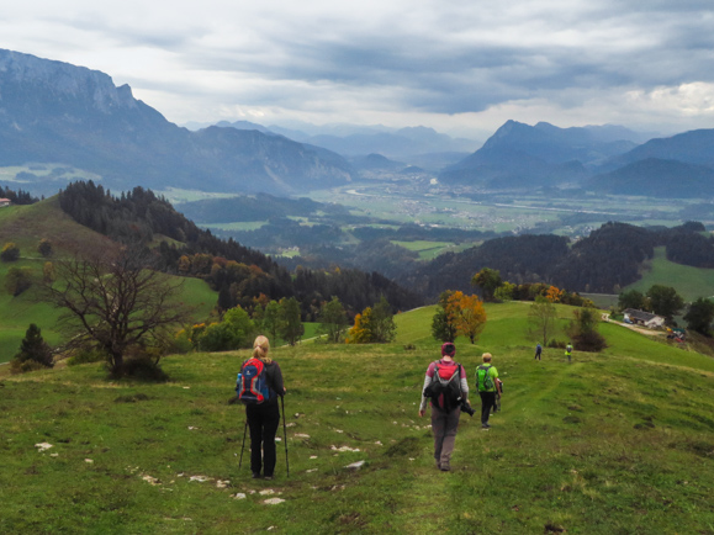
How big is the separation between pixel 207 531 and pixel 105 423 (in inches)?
387

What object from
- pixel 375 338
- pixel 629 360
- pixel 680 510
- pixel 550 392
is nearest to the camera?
pixel 680 510

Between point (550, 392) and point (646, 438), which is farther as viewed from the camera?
point (550, 392)

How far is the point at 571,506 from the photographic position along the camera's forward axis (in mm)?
10235

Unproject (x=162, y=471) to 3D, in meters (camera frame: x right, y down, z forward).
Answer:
(-5.70, 5.97, 13.27)

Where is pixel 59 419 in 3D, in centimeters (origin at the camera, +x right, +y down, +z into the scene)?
(-1083, 556, 1644)

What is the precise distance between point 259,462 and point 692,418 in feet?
72.8

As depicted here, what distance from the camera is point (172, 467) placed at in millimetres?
13644

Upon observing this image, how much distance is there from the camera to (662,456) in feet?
47.9

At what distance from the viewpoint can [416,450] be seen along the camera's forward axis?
15489 millimetres

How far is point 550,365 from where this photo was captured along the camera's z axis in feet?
110

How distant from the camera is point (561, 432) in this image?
1964 centimetres

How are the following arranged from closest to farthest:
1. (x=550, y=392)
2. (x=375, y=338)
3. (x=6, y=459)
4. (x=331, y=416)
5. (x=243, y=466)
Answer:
(x=6, y=459) → (x=243, y=466) → (x=331, y=416) → (x=550, y=392) → (x=375, y=338)

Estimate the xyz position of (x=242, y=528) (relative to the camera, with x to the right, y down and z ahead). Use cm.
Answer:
(-240, 545, 952)

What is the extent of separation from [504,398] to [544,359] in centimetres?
1453

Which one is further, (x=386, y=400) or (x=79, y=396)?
(x=386, y=400)

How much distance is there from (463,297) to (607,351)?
18.6 metres

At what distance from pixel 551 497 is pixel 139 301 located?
84.2ft

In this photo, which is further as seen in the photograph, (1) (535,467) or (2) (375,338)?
(2) (375,338)

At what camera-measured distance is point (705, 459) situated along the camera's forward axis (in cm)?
1492

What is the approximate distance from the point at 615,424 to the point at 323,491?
16.5 m

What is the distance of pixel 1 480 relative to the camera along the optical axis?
10577 mm

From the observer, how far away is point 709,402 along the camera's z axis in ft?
87.7
